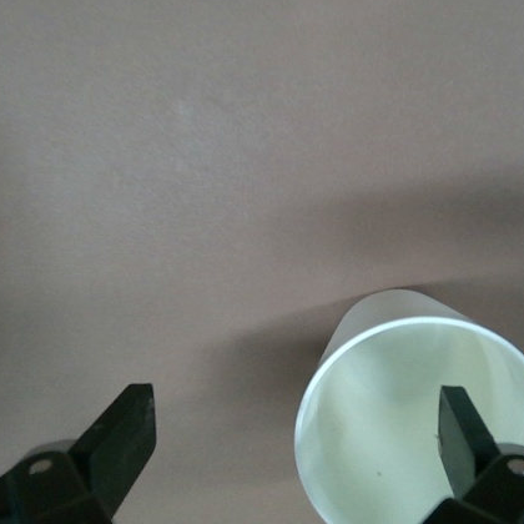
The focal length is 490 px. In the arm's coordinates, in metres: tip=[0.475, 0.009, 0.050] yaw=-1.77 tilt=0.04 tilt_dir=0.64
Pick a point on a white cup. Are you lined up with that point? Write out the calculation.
White cup: pixel (368, 462)
Spot straight below the gripper: (296, 412)
Gap right in the image ~ 0.025 m
Gap up in the image ~ -0.029 m
Image right, in the arm's axes = (cos(yaw), sin(yaw)) = (cos(-1.77), sin(-1.77)) = (-0.198, -0.980)
Image up, in the arm's axes = (-sin(yaw), cos(yaw)) = (0.980, -0.198)
Move = gap right * image right + gap up * image up = 0.025 * (-0.198, -0.980) + (-0.029) * (0.980, -0.198) = (-0.033, -0.019) m
Goal = tip + move = (0.475, 0.009) + (-0.033, -0.019) = (0.442, -0.010) m
Length of the move = sqrt((-0.033)**2 + (-0.019)**2) = 0.038 m
Lined up (within 0.02 m)? 0.038 >= 0.02, so no
